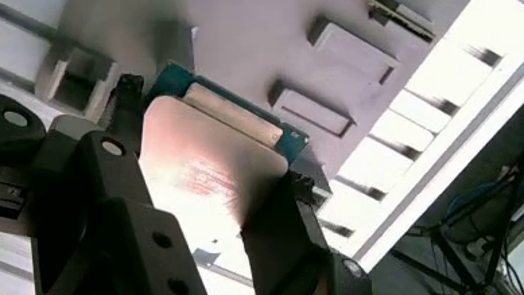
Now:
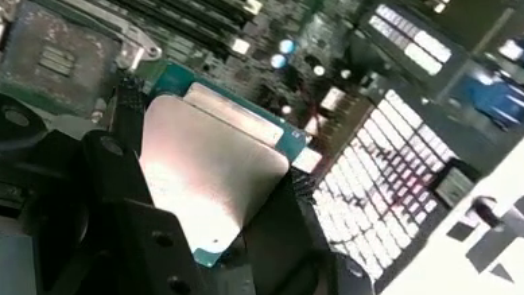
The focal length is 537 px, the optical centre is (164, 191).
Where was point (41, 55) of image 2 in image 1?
out of view
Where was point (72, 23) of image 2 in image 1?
out of view
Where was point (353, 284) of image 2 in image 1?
on the gripper
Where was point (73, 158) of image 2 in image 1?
on the gripper
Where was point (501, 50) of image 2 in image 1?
out of view
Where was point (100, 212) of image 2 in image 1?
on the gripper
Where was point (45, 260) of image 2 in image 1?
on the gripper
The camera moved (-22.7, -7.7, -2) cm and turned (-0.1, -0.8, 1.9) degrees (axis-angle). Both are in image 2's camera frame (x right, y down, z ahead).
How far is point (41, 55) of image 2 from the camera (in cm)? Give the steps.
Same point in image 1: out of view, so can't triangulate
Depth by eye ~ 30.5 cm
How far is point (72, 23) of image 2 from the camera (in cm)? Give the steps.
Same point in image 1: out of view, so can't triangulate
Depth by eye ~ 29.6 cm
